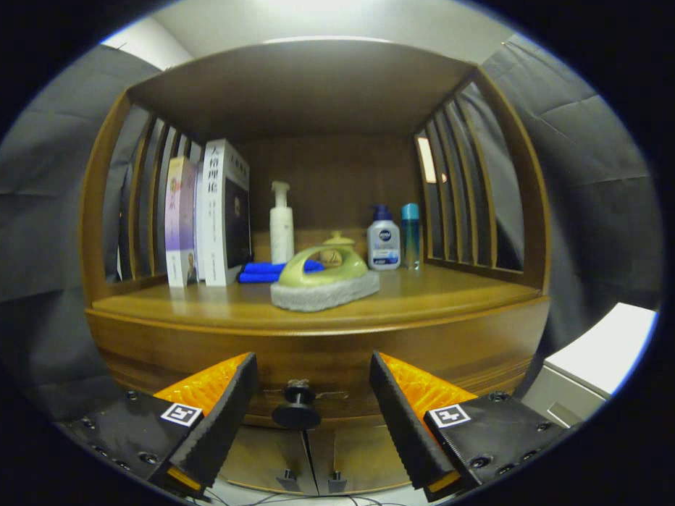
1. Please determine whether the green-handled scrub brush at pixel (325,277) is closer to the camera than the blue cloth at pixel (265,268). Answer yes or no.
yes
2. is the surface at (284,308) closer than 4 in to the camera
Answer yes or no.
no
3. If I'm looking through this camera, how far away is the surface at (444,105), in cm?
About 33.7 cm from the camera.
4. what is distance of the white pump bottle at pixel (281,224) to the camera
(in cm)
The depth is 41.3 cm.
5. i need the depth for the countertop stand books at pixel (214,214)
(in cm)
Its depth is about 31.6 cm.
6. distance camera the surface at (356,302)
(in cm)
Estimated at 23.2 cm.
